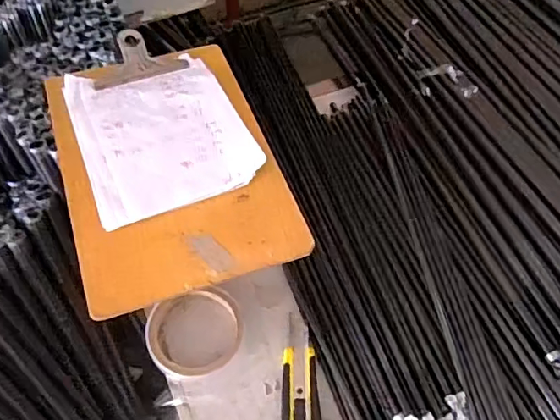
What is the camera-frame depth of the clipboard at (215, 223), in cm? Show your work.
Edges: (184, 52), (231, 278)
Real span across the view ≈ 22.0 cm
Span in pixels = √((231 - 184)² + (278 - 52)²) = 231 px
Focal length ≈ 520 px
Distance from the camera = focal length · real span / span in pixels = 520 · 22.0 / 231 = 49.5 cm
